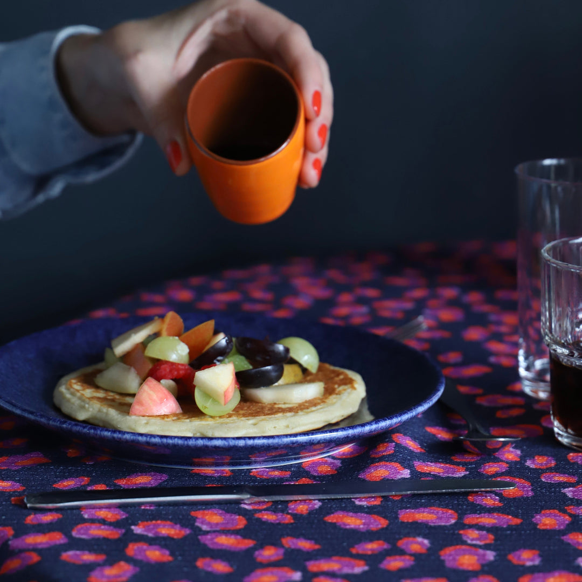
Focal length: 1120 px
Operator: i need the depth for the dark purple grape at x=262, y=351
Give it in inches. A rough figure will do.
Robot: 22 inches.
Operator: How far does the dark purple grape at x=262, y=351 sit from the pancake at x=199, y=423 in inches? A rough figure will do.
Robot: 3 inches.
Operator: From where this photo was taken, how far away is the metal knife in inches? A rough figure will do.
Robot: 19 inches.
